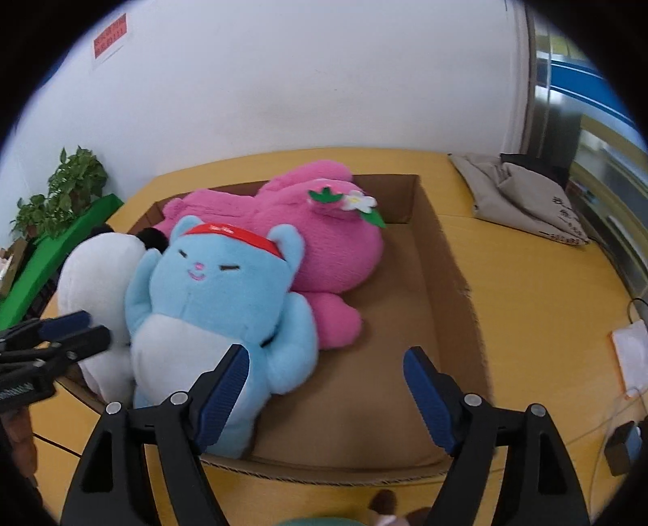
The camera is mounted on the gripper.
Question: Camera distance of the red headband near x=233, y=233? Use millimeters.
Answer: 175

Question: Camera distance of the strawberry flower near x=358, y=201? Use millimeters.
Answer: 188

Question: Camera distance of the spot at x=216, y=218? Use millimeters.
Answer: 237

